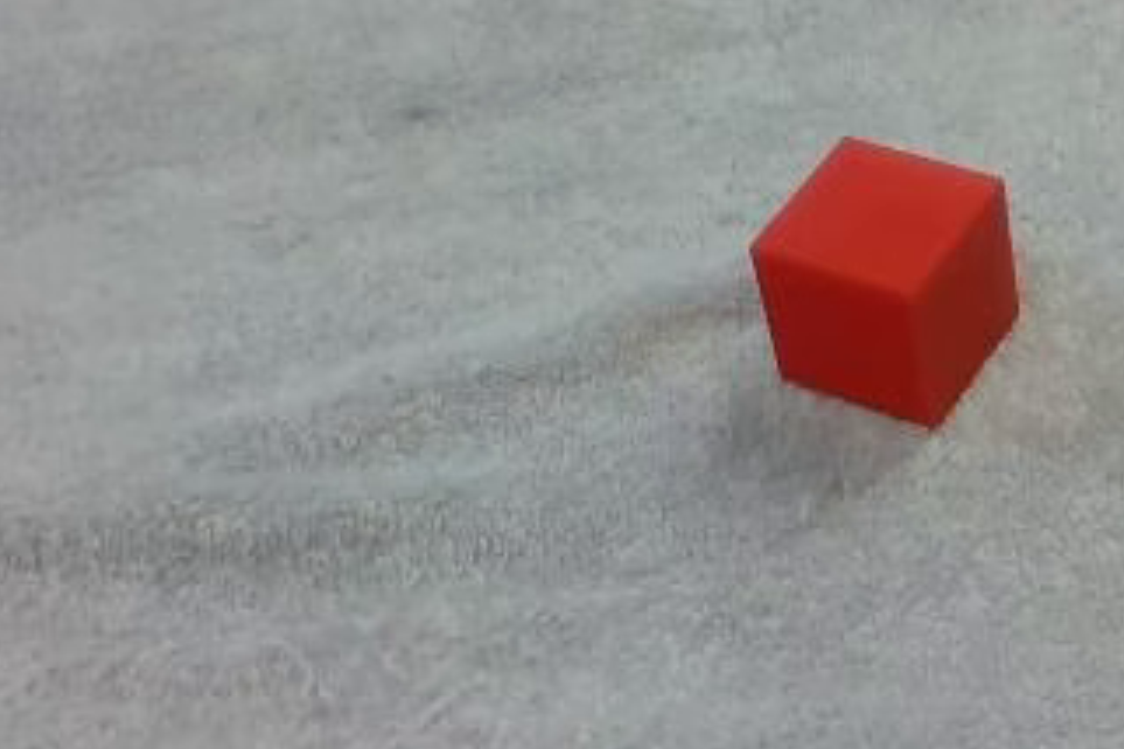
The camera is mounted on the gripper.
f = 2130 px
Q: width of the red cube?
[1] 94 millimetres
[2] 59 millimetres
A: 2
